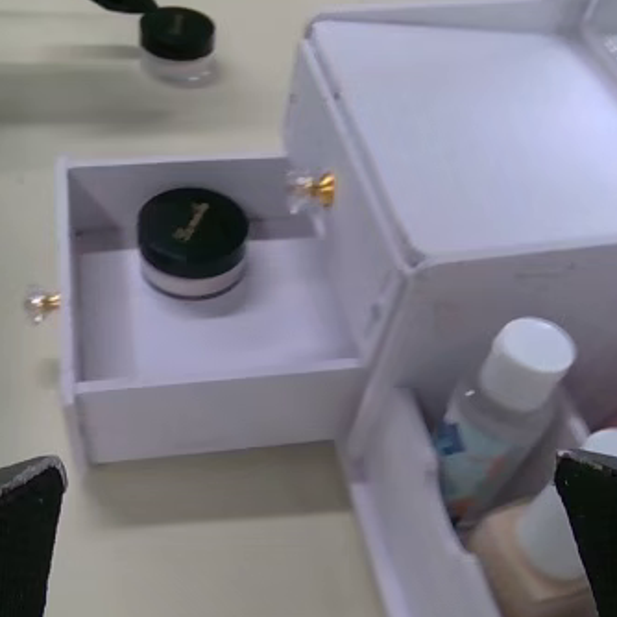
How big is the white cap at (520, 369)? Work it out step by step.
True size: about 2.8 cm
Opposite edges: (499, 402), (552, 323)
Size in pixels = sqrt((552 - 499)^2 + (402 - 323)^2) = 95 px
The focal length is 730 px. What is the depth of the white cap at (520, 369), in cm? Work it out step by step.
Depth = focal length * true size / size in pixels = 730 * 2.8 / 95 = 21.5 cm
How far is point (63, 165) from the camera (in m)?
0.344
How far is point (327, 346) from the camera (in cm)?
34.1
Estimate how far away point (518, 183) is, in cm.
25.6
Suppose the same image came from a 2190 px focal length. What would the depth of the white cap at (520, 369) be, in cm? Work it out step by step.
Depth = focal length * true size / size in pixels = 2190 * 2.8 / 95 = 64.5 cm
